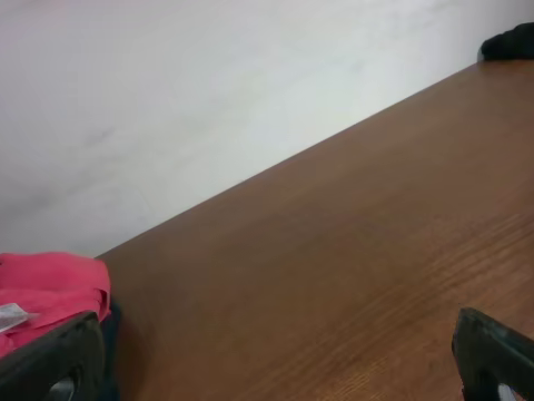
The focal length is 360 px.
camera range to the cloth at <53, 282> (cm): 33.9
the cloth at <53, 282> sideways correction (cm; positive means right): -21.5
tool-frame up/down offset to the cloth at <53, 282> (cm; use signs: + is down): 14.6
